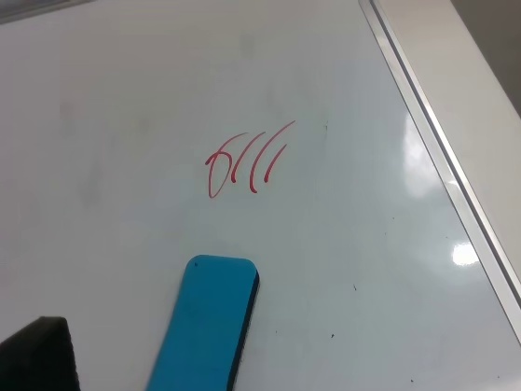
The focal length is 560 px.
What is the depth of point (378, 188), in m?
0.443
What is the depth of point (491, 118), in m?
0.471
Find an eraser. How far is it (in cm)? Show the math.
Location: (202, 341)
Endpoints: (166, 332), (241, 350)
Span in the image = √((241 - 166)² + (350 - 332)²) = 77 px
Actual span ≈ 5.5 cm
Distance from the camera = focal length × actual span / span in the image = 560 × 5.5 / 77 = 40.0 cm
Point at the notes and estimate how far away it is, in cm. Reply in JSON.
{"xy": [246, 166], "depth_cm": 47.8}
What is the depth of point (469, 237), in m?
0.406
